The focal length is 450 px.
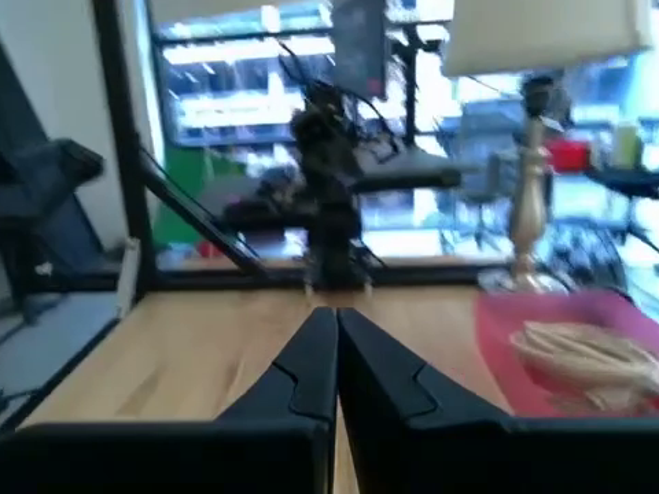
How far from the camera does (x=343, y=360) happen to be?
8.6 centimetres

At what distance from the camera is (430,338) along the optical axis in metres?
0.652

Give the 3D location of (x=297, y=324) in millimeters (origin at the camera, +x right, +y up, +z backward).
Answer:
(-52, -122, -701)

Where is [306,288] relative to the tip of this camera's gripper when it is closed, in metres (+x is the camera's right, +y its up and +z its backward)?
(-0.045, -0.057, -0.701)

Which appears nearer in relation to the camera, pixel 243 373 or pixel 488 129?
pixel 243 373

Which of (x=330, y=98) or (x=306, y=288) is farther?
(x=306, y=288)

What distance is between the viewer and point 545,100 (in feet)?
2.061

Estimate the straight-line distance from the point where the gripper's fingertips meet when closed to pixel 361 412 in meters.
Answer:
0.032

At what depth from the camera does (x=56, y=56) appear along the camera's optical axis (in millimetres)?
2803

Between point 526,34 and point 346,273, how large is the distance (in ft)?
1.492

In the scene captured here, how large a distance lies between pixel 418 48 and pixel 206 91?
2.464 meters

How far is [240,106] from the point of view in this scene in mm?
3475

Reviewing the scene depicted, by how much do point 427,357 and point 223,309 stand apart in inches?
13.75

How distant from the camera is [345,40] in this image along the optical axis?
1285mm

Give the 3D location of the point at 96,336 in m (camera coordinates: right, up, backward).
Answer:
(-0.366, -0.141, -0.672)

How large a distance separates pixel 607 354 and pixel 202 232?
2.058ft

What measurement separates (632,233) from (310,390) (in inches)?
152.01

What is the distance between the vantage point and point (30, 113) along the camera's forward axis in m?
2.674

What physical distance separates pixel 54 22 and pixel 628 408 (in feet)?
11.553

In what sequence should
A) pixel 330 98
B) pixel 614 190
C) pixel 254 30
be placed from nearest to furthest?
pixel 330 98, pixel 614 190, pixel 254 30

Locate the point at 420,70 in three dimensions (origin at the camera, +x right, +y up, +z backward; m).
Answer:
(0.289, 0.564, -1.444)

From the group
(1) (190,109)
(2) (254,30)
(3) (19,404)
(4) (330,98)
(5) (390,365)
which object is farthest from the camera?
(1) (190,109)

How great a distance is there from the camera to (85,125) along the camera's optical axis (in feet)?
9.896

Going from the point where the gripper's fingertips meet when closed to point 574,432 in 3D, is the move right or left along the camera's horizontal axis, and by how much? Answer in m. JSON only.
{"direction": "right", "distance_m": 0.017}

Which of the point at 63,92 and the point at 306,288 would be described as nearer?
the point at 306,288

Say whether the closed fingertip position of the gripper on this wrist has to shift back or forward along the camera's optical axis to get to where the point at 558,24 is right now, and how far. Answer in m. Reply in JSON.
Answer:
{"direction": "forward", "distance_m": 0.410}

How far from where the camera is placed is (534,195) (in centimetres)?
67.5
